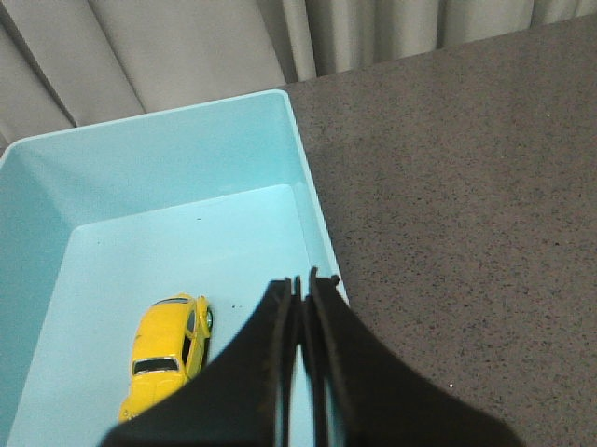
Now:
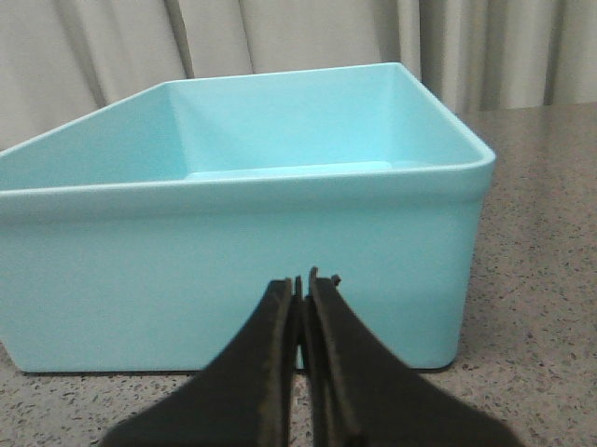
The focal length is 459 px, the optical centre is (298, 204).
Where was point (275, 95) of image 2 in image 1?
[150, 138]
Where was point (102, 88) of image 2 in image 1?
out of view
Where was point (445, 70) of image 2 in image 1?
[334, 24]
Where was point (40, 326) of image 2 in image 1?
out of view
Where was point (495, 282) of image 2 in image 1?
hidden
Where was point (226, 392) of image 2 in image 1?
on the gripper
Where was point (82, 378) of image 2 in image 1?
out of view
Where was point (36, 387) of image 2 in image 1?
out of view
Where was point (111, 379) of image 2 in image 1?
out of view
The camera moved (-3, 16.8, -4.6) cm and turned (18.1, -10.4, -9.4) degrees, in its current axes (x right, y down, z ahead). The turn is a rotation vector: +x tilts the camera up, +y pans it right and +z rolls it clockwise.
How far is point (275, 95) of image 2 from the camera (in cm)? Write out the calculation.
Same point in image 1: (150, 138)
Lens distortion: small
Corrected for the turn = (150, 138) rotated by (-18.1, 10.4, 9.4) degrees = (239, 268)
Parallax in y = 268 - 95 = 173 px
Pixels from centre = 268 - 204 = 64 px
Depth = (focal length · move down - pixels from centre · move ahead) / parallax = (459 · 16.8 - 64 · (-4.6)) / 173 = (7711.2 - (-294.4)) / 173 = 8005.6 / 173 = 46.3 cm
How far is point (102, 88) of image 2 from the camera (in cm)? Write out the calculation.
Same point in image 1: out of view, so can't triangulate
Depth ≈ 67.2 cm
